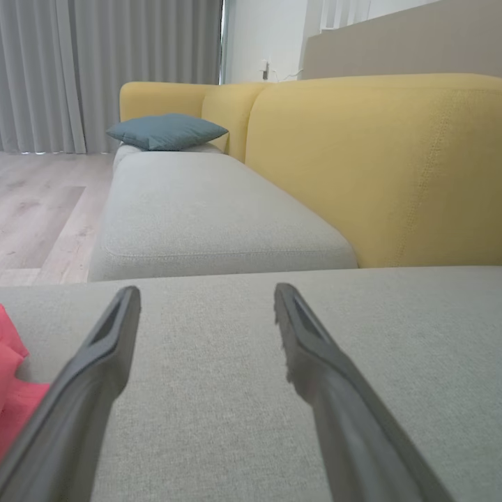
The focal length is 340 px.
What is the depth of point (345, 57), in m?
1.352
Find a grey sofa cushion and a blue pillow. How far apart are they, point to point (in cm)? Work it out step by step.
Grey sofa cushion: pixel (201, 220), depth: about 73.5 cm
Blue pillow: pixel (176, 131), depth: about 165.6 cm
Difference across the image: about 57.5 cm
Depth difference = 165.6 - 73.5 = 92.1 cm
Distance = sqrt(difference across the image^2 + depth difference^2) = sqrt(57.5^2 + 92.1^2) = 108.6 cm
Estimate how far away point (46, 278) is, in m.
1.190
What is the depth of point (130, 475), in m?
0.226
